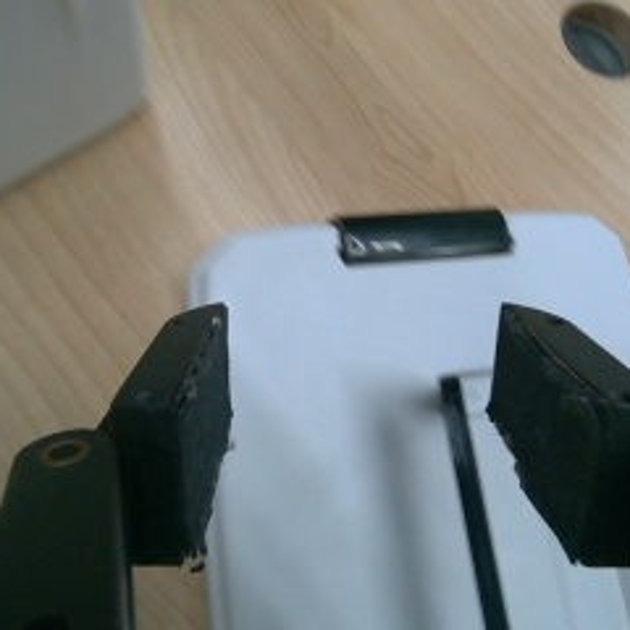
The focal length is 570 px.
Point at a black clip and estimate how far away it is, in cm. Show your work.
Pixel: (426, 237)
Opposite edges: (340, 241), (508, 231)
Size in the image = √((508 − 340)² + (241 − 231)²) = 168 px
Actual size ≈ 6.8 cm
Depth = focal length × actual size ÷ size in the image = 570 × 6.8 ÷ 168 = 23.1 cm
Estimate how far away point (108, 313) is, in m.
0.220
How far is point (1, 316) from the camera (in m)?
0.213
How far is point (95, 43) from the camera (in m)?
0.186
